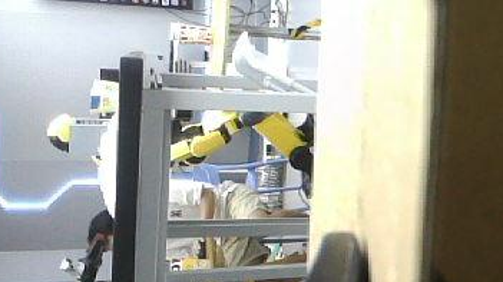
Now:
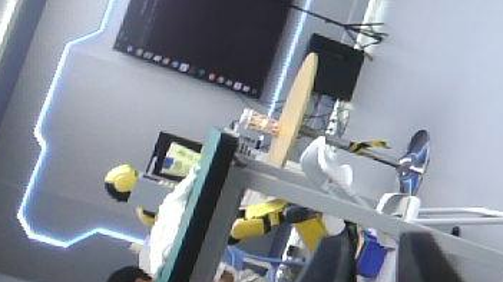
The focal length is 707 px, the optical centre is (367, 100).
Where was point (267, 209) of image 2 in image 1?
[223, 119]
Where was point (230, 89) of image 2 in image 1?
[158, 7]
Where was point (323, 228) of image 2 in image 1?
[284, 122]
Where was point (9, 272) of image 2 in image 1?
out of view
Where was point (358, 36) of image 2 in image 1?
out of view
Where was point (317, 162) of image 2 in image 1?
[246, 60]
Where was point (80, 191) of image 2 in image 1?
[43, 150]
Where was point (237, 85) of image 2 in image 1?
[164, 1]
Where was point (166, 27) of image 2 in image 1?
out of view
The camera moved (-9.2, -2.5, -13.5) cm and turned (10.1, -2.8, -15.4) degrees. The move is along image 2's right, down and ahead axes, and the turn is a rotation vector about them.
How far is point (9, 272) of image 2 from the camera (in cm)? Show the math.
Match in image 1: out of view, so can't triangulate
Depth ≈ 497.4 cm
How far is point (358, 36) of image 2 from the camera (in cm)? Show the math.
Match in image 1: out of view, so can't triangulate
Depth ≈ 538.9 cm
